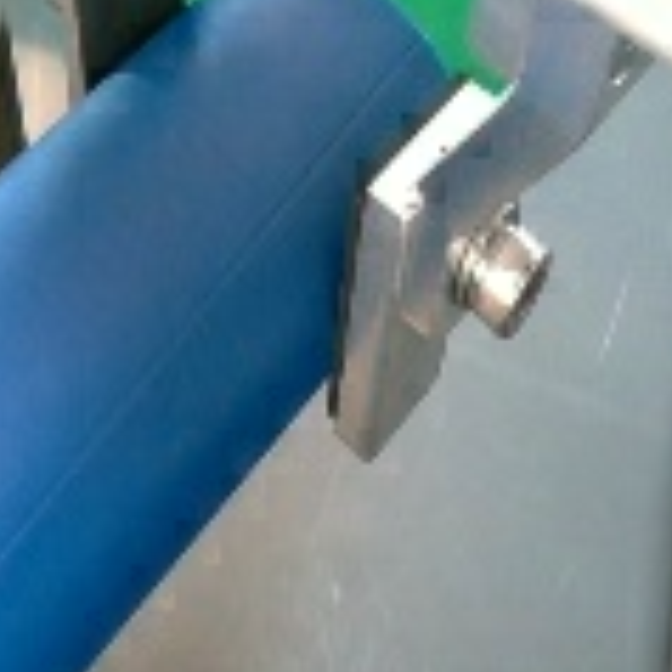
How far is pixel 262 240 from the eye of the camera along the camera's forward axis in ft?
0.374

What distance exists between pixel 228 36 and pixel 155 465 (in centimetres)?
4.7

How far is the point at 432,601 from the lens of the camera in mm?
250

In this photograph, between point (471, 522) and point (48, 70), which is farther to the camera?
point (48, 70)

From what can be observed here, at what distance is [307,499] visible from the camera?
26.1 centimetres

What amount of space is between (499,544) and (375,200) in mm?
175

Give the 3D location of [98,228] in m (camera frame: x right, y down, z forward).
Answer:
(-0.029, -0.010, 0.105)

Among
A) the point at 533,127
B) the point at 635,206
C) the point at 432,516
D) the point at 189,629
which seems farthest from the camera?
the point at 635,206

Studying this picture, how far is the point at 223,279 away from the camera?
0.362 feet

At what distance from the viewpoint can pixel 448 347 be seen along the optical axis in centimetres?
29.4

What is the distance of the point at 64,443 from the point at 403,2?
0.264m

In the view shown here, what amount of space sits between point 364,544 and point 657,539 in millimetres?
86

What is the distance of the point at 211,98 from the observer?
4.59 inches

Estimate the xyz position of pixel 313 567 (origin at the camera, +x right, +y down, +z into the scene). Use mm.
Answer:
(-7, 50, 250)

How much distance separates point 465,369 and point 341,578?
0.071 metres

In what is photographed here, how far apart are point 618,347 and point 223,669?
153 millimetres

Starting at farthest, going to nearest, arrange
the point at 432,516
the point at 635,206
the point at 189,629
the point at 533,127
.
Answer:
the point at 635,206 > the point at 432,516 > the point at 189,629 > the point at 533,127

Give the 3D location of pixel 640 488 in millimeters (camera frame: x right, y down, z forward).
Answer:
(90, 35, 277)

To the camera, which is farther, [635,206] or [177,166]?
[635,206]

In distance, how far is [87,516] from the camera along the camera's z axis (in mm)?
99

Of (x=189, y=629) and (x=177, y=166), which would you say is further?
(x=189, y=629)

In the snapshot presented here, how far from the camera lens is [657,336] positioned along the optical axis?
1.005 feet

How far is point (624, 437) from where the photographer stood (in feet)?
0.935
